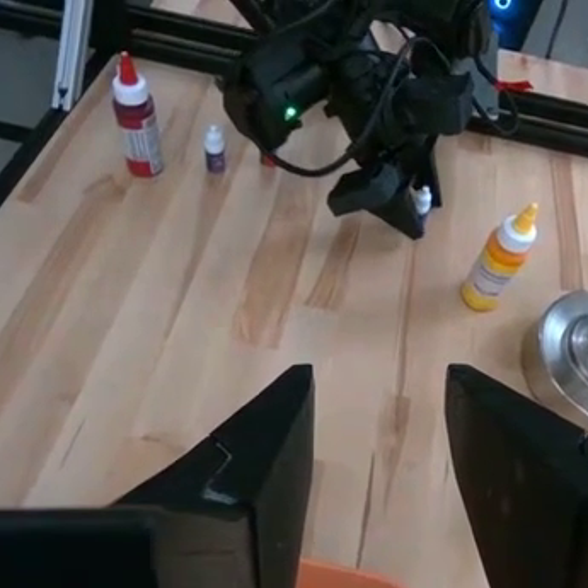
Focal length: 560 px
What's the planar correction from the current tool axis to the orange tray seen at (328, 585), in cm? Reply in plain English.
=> It's 1.6 centimeters to the left and 20.2 centimeters down.
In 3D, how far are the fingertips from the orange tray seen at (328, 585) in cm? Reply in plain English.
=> The gap is 24.5 centimeters.
